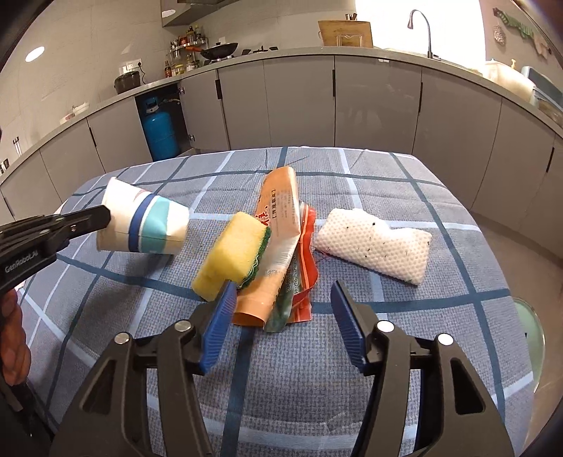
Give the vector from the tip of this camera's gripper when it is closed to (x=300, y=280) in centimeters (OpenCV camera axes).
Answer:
(1.2, -0.2, 2.0)

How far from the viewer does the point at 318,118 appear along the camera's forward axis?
105.0 centimetres

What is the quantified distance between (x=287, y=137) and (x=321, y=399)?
1.313 m

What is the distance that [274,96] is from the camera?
1.086 m

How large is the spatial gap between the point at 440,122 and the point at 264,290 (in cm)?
107.7

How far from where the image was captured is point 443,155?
0.794 metres

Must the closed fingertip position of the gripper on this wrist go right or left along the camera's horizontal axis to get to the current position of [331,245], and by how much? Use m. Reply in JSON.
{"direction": "right", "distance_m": 0.044}

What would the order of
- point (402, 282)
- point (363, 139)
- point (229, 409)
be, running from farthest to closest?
1. point (363, 139)
2. point (402, 282)
3. point (229, 409)

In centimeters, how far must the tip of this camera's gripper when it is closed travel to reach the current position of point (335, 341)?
5.9

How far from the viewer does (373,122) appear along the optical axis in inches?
35.72

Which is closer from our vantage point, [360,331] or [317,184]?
[360,331]

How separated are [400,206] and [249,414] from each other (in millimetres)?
269

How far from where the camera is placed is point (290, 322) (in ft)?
0.500

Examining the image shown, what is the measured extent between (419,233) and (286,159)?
0.249 meters

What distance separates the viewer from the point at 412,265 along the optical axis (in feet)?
0.523

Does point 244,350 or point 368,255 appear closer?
point 244,350

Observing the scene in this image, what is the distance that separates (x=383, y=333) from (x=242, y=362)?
107mm

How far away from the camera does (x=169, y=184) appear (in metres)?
0.341

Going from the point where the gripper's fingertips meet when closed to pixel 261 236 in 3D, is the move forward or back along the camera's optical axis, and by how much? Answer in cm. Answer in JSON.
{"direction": "forward", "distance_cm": 2.2}

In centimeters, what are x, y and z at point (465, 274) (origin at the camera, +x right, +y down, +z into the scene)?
(18.7, 4.5, 16.0)

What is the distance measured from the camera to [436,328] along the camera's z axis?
0.429ft

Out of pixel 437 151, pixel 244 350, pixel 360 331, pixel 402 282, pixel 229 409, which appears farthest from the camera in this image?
pixel 437 151

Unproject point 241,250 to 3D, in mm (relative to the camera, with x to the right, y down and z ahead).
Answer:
(-26, 12, 135)

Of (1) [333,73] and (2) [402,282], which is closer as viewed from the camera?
(2) [402,282]

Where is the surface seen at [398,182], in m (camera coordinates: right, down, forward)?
(0.175, -0.073, 0.289)

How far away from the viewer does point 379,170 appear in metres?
0.319

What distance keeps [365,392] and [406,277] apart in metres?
0.102
